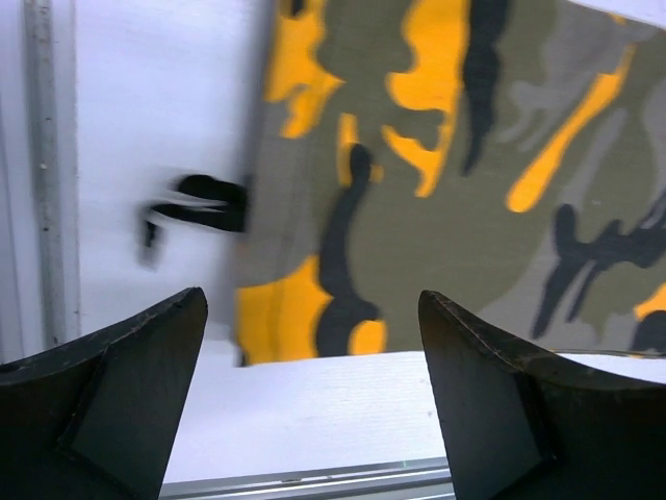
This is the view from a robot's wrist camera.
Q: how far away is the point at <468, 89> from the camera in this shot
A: Roughly 7.4 inches
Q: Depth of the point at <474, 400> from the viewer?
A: Roughly 3.7 inches
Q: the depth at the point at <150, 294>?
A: Roughly 7.5 inches
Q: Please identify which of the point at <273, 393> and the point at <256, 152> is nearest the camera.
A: The point at <256, 152>
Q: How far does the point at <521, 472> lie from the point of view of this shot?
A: Roughly 2.8 inches
